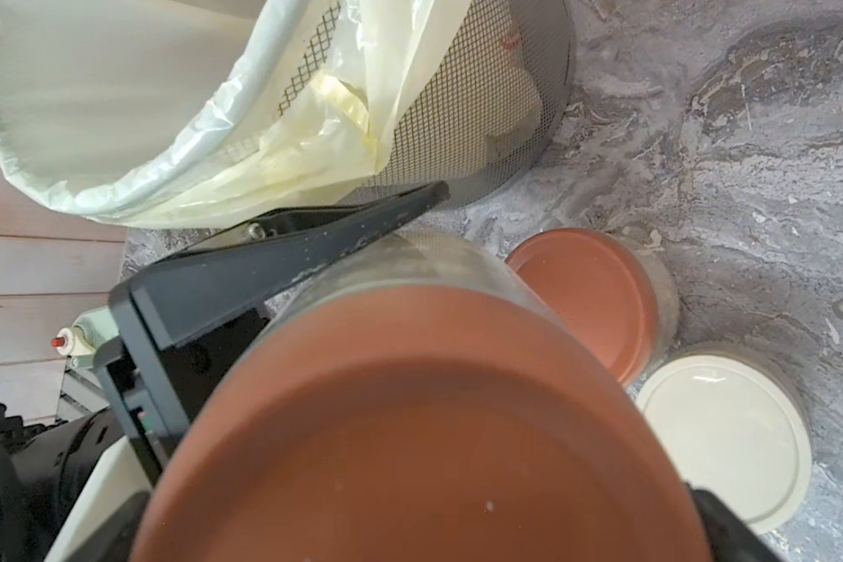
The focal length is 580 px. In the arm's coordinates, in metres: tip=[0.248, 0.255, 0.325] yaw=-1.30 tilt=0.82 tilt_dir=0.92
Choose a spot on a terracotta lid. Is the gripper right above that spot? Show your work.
Terracotta lid: at (418, 510)
Spot straight below the gripper: (428, 526)
Offset right in the image ≈ 0.013 m
Offset up in the image ≈ 0.011 m
Image right, in the arm's axes = (cos(yaw), sin(yaw)) = (cos(-1.30), sin(-1.30)) = (0.267, -0.964)
Image up, in the arm's axes = (-sin(yaw), cos(yaw)) = (0.964, 0.267)
Move = offset right · image right + offset up · image up = 0.013 · (0.267, -0.964) + 0.011 · (0.964, 0.267) = (0.014, -0.010) m
Target = tip + move = (0.248, 0.255) + (0.014, -0.010) = (0.262, 0.245) m
Distance to move = √(0.014² + (-0.010)²) = 0.017 m
Lined up (within 0.02 m)? 0.017 < 0.02, so yes
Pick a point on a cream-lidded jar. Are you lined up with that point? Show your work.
Cream-lidded jar: at (723, 435)
Spot straight below the gripper: (428, 526)
Offset right in the image ≈ 0.018 m
Offset up in the image ≈ -0.027 m (measured in the arm's xy plane; from this camera angle, the point appears above the landing spot)
Image right, in the arm's axes = (cos(yaw), sin(yaw)) = (cos(-1.30), sin(-1.30)) = (0.267, -0.964)
Image up, in the arm's axes = (-sin(yaw), cos(yaw)) = (0.964, 0.267)
Move = offset right · image right + offset up · image up = 0.018 · (0.267, -0.964) + (-0.027) · (0.964, 0.267) = (-0.021, -0.025) m
Target = tip + move = (0.248, 0.255) + (-0.021, -0.025) = (0.227, 0.230) m
Distance to move = √((-0.021)² + (-0.025)²) = 0.033 m
Lined up (within 0.02 m)? 0.033 ≥ 0.02, so no
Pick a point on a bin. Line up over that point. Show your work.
Bin: at (516, 108)
Spot straight below the gripper: (428, 526)
Offset right in the image ≈ -0.096 m (measured in the arm's xy plane; from this camera angle, the point appears right of the landing spot)
Offset up in the image ≈ 0.149 m
Image right, in the arm's axes = (cos(yaw), sin(yaw)) = (cos(-1.30), sin(-1.30)) = (0.267, -0.964)
Image up, in the arm's axes = (-sin(yaw), cos(yaw)) = (0.964, 0.267)
Move = offset right · image right + offset up · image up = -0.096 · (0.267, -0.964) + 0.149 · (0.964, 0.267) = (0.118, 0.132) m
Target = tip + move = (0.248, 0.255) + (0.118, 0.132) = (0.366, 0.387) m
Distance to move = √(0.118² + 0.132²) = 0.177 m
Already lined up (within 0.02 m)? 0.177 ≥ 0.02, so no
